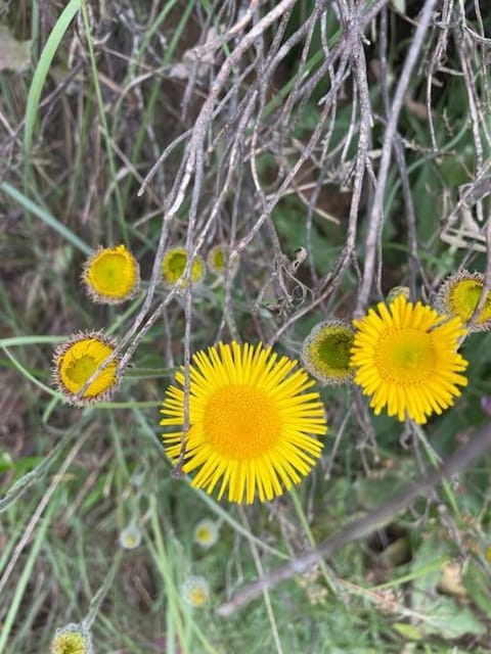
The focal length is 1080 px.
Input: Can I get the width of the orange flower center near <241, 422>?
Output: 13 mm.
